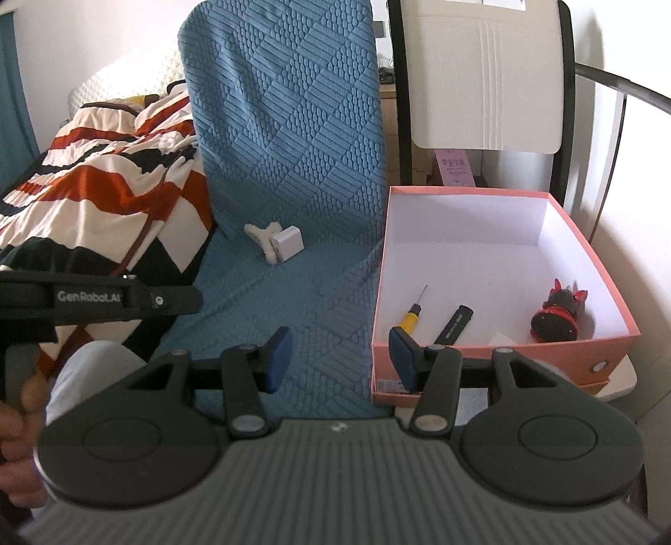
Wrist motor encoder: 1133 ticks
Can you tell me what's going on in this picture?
A dark robotic gripper faces a chair draped in a quilted blue cover and an open box holding a few small items, with a bed behind and part of someone's hand at the left edge.

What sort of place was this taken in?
It looks like a bedroom, with a bed covered in a patterned blanket off to one side.

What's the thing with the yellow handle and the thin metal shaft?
It looks like a small screwdriver.

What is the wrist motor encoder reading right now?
1133 ticks

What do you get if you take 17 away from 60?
43

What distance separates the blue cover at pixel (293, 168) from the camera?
0.549m

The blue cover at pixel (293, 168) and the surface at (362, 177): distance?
0.128m

